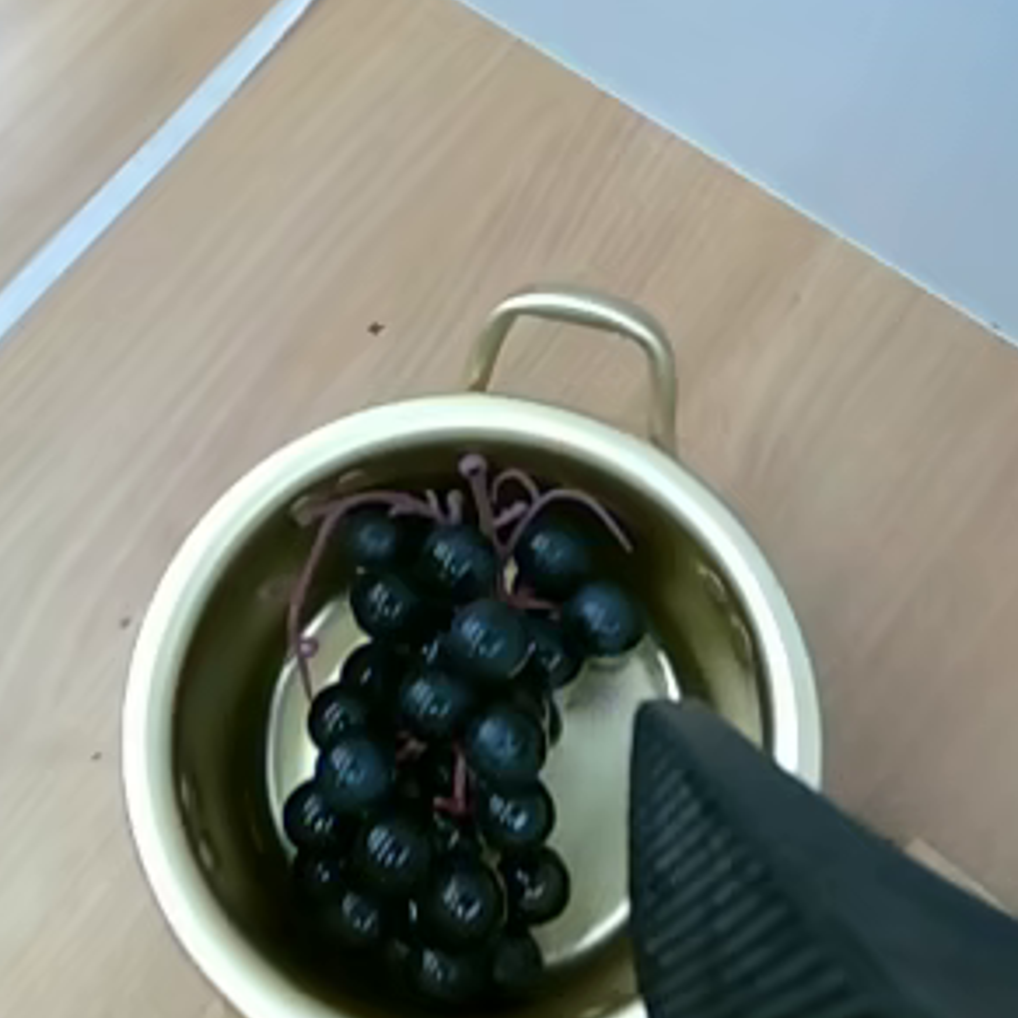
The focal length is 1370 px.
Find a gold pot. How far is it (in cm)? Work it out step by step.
Location: (211, 708)
Endpoints: (175, 929), (763, 564)
Span in pixels = √((763 − 175)² + (929 − 564)²) = 692 px
Physical span ≈ 16.3 cm
Distance from the camera = focal length × physical span / span in pixels = 1370 × 16.3 / 692 = 32.3 cm
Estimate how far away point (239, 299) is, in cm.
45.3
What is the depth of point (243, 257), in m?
0.458
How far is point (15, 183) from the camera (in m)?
0.477
